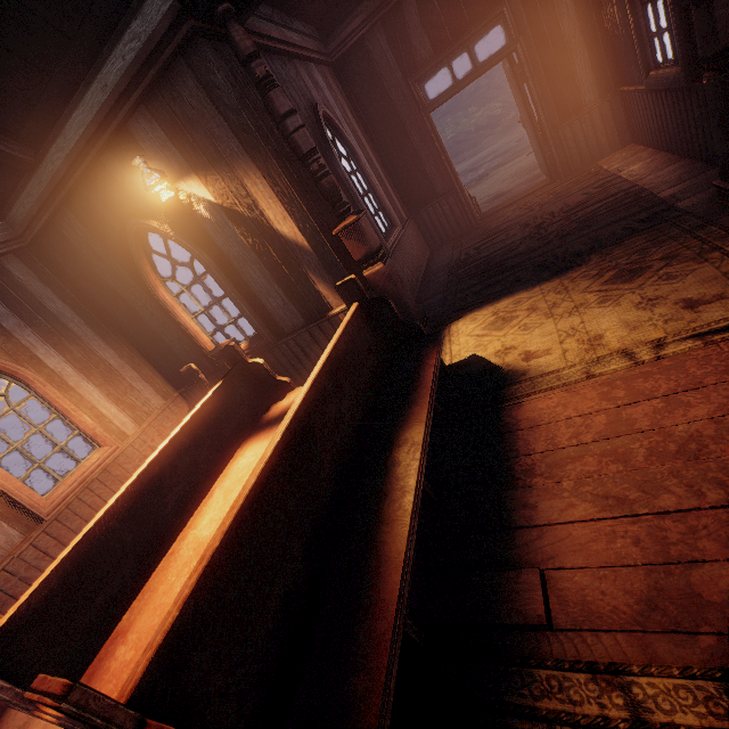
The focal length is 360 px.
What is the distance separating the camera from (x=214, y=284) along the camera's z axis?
97.1ft

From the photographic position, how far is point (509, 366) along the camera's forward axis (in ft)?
10.3

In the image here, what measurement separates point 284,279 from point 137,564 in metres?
3.24

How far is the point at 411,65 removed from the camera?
6.21 metres

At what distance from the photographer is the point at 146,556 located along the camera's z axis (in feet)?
9.07

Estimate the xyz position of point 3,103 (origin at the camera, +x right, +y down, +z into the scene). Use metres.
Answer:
(-3.88, -2.81, 3.92)

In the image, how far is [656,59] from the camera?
4.45 meters

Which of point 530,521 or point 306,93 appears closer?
point 530,521

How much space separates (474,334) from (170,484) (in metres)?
3.23

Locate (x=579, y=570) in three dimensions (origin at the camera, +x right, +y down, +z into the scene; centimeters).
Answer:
(101, 97, 171)

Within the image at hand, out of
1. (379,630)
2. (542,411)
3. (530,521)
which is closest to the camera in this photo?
(379,630)

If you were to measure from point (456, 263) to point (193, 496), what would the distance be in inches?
201

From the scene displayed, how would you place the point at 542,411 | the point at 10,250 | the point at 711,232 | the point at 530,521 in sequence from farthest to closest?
1. the point at 10,250
2. the point at 711,232
3. the point at 542,411
4. the point at 530,521

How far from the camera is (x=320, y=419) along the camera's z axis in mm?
2307

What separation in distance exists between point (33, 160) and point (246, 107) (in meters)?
2.91

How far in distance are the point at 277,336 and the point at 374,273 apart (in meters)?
1.73

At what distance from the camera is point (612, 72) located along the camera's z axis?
5.67 metres

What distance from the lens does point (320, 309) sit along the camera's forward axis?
4.70 m

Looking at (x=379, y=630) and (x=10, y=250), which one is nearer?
(x=379, y=630)

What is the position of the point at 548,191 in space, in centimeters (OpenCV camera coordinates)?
(325, -305, 644)

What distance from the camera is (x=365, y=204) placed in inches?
224

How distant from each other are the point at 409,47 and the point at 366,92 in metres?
0.96

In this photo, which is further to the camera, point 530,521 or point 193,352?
point 193,352
